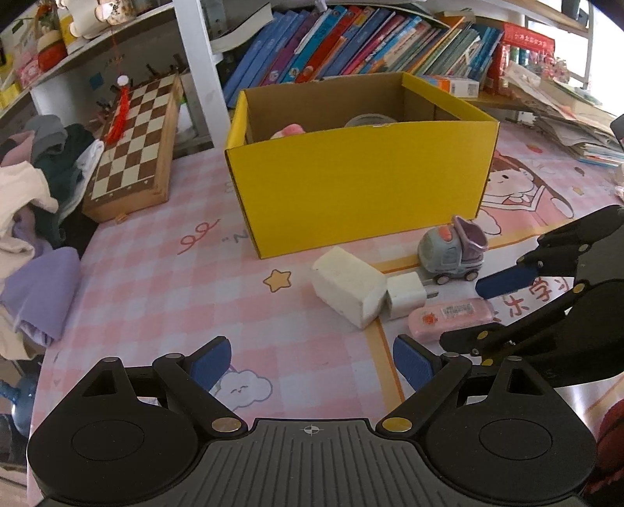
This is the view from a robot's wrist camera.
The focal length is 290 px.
- sensor-to-pixel 337,277 distance: 20.4 cm
- range offset pixel 502,139 behind pixel 93,287: 14.4 cm
- more distant of pixel 187,382 / pixel 72,354: pixel 72,354
- sensor-to-pixel 394,65 distance: 48.1 cm
